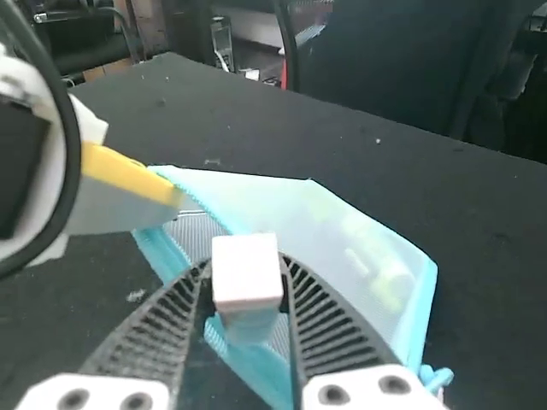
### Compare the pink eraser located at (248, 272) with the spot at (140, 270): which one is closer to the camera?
The pink eraser located at (248, 272)

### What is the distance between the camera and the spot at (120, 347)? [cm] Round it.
Roughly 9 cm

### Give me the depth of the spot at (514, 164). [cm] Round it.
Roughly 38 cm

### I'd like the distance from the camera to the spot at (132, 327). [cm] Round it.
Roughly 9 cm

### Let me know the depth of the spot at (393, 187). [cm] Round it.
Roughly 36 cm

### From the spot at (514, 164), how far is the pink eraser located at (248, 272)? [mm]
Roughly 359 mm

